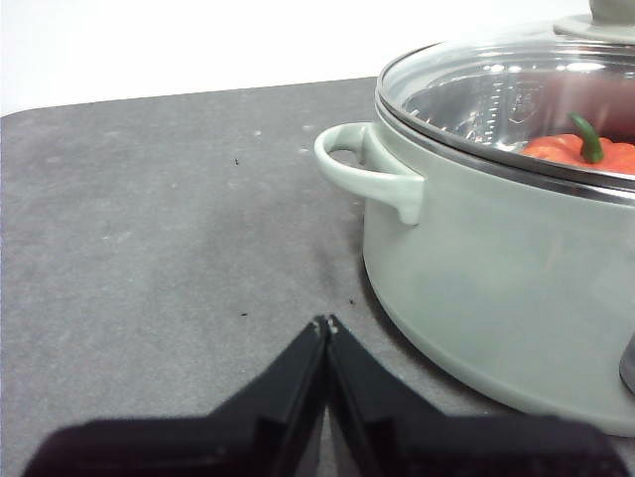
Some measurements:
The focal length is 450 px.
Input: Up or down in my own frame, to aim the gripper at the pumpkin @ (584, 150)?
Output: up
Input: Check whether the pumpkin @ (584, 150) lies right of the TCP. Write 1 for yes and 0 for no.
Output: 1
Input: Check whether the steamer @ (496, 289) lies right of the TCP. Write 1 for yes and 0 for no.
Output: 1
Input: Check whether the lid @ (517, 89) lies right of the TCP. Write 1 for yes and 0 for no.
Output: 1
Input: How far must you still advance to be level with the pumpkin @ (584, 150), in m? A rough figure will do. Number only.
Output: 0.13
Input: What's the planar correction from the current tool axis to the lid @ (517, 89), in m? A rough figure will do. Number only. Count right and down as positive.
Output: 0.14, -0.06
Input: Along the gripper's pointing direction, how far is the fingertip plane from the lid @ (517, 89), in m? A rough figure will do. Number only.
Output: 0.22
